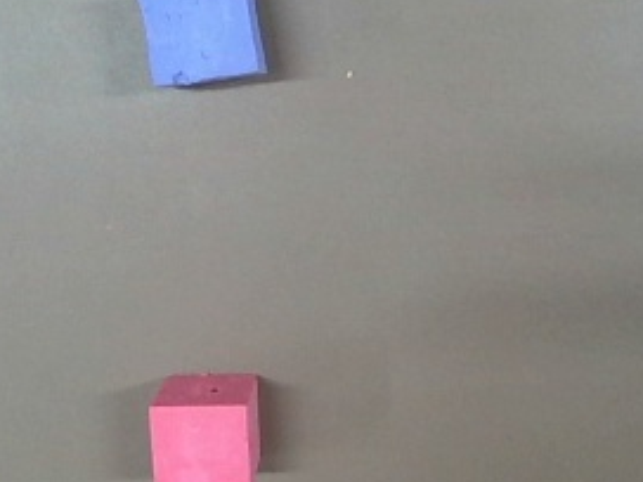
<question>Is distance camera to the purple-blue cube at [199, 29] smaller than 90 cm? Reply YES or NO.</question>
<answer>YES</answer>
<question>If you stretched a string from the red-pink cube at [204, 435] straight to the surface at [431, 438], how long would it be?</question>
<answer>15.6 cm</answer>
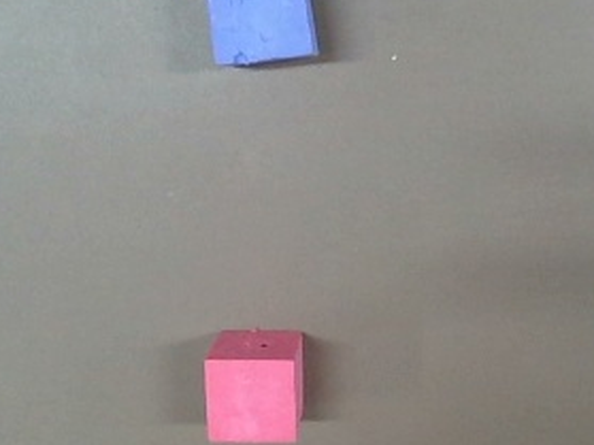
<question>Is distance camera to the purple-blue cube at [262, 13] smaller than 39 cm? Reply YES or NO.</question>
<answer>NO</answer>
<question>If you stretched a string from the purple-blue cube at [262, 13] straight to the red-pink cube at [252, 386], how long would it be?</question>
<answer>24.2 cm</answer>
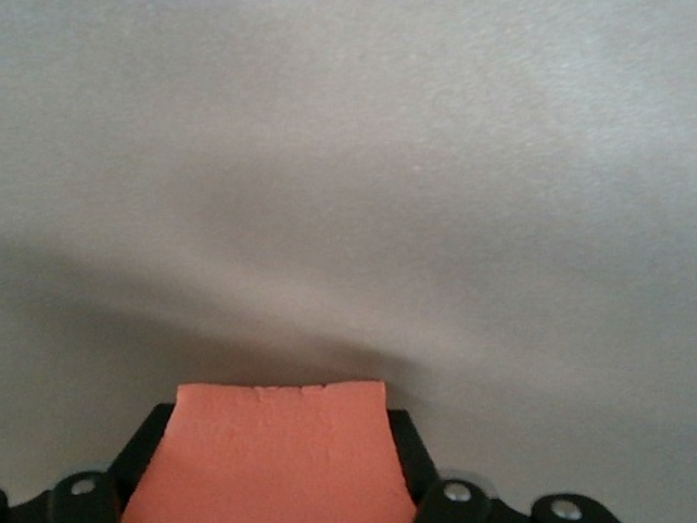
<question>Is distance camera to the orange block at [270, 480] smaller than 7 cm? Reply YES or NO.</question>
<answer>NO</answer>
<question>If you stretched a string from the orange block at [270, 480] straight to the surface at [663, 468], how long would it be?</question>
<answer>11.5 cm</answer>
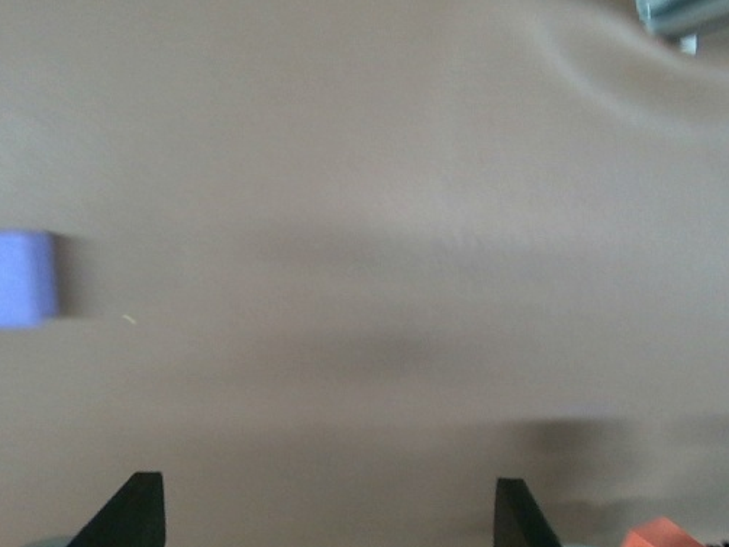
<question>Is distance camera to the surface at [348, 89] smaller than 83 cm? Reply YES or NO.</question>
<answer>YES</answer>
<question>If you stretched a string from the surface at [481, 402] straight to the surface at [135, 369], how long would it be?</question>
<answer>30.9 cm</answer>
